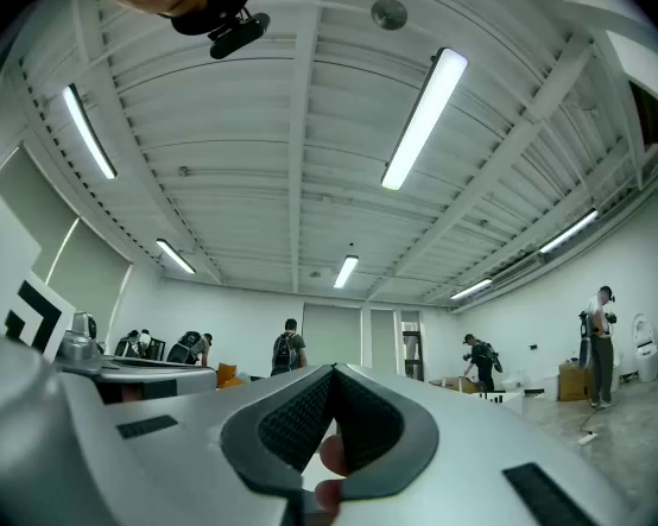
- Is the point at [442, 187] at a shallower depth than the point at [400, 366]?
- Yes.
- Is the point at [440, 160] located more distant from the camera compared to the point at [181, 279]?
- No.
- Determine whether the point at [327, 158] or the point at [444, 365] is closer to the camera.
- The point at [327, 158].
